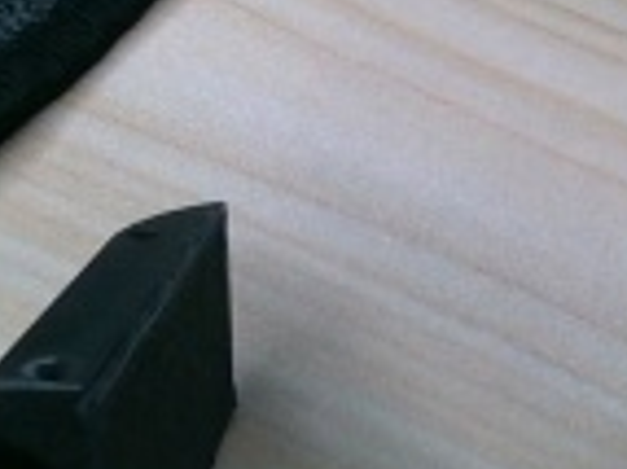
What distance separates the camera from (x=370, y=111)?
126mm

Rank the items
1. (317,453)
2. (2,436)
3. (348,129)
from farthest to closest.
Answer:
(348,129) > (317,453) > (2,436)

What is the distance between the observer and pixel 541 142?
121 mm

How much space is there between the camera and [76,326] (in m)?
0.071

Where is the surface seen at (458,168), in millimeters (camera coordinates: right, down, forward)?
(19, -8, 121)

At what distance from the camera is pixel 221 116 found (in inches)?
5.06

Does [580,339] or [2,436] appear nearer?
[2,436]

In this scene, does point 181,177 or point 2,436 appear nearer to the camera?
point 2,436

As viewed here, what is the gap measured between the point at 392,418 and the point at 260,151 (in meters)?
0.040

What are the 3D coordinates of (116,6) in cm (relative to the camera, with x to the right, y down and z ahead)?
(-2.7, -3.2, 13.8)

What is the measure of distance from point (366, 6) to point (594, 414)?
6.6cm

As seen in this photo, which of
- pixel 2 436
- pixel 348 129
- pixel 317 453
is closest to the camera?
pixel 2 436

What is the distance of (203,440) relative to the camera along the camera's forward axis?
3.43 inches

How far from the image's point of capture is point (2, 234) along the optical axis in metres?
0.123

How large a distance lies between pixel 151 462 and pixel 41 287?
0.051m

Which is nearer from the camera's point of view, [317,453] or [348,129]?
[317,453]

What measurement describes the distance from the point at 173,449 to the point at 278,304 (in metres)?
0.039

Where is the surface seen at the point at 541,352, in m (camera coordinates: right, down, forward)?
(0.026, 0.014, 0.108)

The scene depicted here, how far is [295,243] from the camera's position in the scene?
0.387ft

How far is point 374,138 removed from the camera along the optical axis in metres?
0.124

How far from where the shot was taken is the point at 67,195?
0.125m

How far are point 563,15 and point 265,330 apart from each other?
0.201ft
